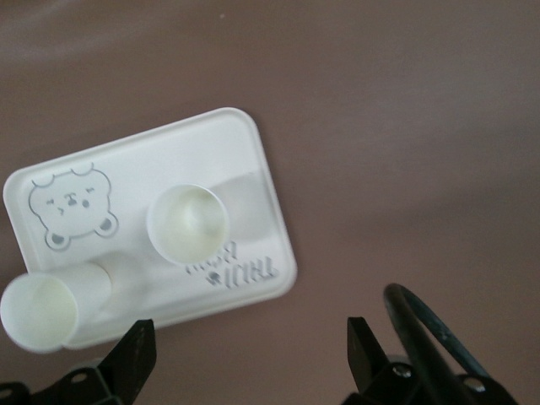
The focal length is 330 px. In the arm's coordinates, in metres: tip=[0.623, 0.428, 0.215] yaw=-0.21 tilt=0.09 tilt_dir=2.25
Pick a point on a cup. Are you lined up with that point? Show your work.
Cup: pixel (45, 307)
Spot straight below the gripper: (273, 244)
Gap right in the picture ≈ -0.226 m
Gap up in the picture ≈ -0.051 m
Picture right, in the arm's axes = (cos(yaw), sin(yaw)) = (cos(-0.21), sin(-0.21)) = (0.978, -0.208)
Picture up, in the arm's axes = (-sin(yaw), cos(yaw)) = (0.208, 0.978)
Move = gap right × picture right + gap up × picture up = -0.226 × (0.978, -0.208) + (-0.051) × (0.208, 0.978) = (-0.232, -0.003) m
Target = tip + move = (0.623, 0.428) + (-0.232, -0.003) = (0.391, 0.425) m
Length of the move = √((-0.232)² + (-0.003)²) = 0.232 m
Lined up (within 0.02 m)? 0.232 ≥ 0.02, so no
